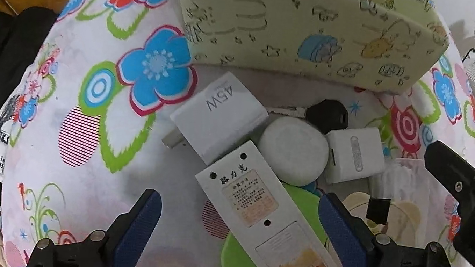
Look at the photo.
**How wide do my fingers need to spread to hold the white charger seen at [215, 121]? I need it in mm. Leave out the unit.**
54

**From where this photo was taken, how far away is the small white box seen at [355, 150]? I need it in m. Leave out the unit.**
0.142

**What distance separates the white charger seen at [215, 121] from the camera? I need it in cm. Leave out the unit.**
14.3

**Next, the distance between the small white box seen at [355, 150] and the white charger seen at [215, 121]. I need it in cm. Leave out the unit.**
10.4

